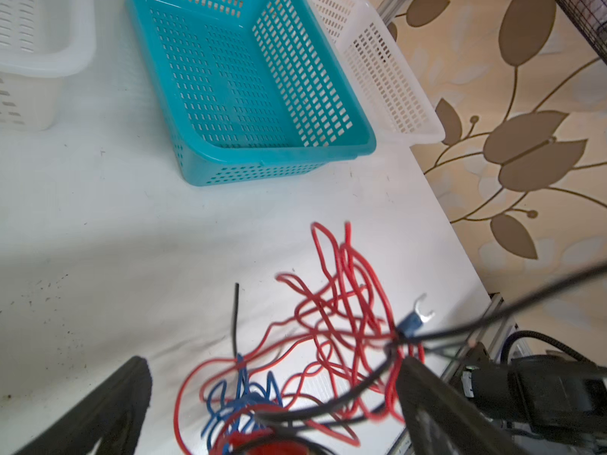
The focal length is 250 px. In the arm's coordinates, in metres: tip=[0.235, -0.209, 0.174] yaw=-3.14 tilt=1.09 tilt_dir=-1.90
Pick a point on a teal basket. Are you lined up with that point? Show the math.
Teal basket: pixel (264, 114)
Where the gripper would land if lowered vertically: (175, 378)
Offset right in the image ≈ 0.065 m
Offset up in the image ≈ 0.335 m
Image right, in the arm's axes = (cos(yaw), sin(yaw)) = (cos(-3.14), sin(-3.14)) = (-1.000, -0.002)
Image up, in the arm's axes = (-sin(yaw), cos(yaw)) = (0.002, -1.000)
Move = offset right × image right + offset up × image up = 0.065 × (-1.000, -0.002) + 0.335 × (0.002, -1.000) = (-0.064, -0.335) m
New position = tip + move = (0.235, -0.209) + (-0.064, -0.335) = (0.171, -0.544) m
Distance to move = √((-0.064)² + (-0.335)²) = 0.341 m
Lined up (within 0.02 m)? 0.341 ≥ 0.02, so no
